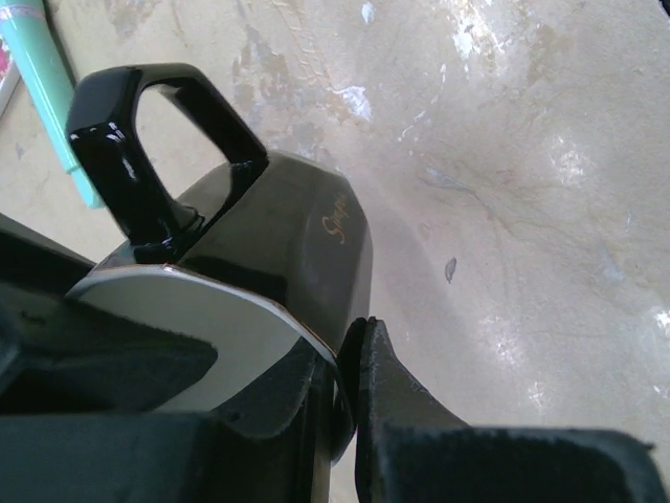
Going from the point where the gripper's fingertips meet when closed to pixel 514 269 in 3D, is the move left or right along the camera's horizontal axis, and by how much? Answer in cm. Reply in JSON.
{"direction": "right", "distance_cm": 8.9}

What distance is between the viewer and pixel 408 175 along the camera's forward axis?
0.253 metres

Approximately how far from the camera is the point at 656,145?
0.181m

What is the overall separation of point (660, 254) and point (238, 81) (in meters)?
0.271

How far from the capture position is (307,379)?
9.2cm

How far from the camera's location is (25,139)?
1.655 feet

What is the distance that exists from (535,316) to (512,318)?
0.48 inches

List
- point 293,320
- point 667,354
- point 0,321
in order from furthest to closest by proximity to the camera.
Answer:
1. point 667,354
2. point 293,320
3. point 0,321

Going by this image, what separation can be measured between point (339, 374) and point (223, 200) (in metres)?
0.064

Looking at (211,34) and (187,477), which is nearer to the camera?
(187,477)

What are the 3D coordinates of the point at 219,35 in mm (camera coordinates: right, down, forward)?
(-78, -147, 314)

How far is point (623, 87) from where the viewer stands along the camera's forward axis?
18.4 cm

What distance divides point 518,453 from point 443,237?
8.80 inches

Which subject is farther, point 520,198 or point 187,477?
point 520,198

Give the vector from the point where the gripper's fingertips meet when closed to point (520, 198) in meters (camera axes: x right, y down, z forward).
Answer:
(0.089, -0.052, 0.071)

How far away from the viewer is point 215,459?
0.123 feet

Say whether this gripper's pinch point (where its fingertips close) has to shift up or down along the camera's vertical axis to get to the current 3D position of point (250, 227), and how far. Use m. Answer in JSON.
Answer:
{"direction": "up", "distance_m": 0.032}

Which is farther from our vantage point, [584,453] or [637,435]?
[637,435]

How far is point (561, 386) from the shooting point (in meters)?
0.225

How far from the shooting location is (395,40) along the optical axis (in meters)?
0.241

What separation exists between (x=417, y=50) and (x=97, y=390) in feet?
0.693

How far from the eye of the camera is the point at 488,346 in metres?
0.245

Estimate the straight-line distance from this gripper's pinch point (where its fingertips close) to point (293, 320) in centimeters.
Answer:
4.3

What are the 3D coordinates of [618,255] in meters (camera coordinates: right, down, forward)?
(0.132, 0.002, 0.198)

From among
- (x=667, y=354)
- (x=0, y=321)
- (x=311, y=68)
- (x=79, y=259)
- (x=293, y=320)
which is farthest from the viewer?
(x=311, y=68)

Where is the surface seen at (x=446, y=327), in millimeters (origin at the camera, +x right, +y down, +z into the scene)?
(65, 44, 258)

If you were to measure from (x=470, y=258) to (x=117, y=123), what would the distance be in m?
0.188
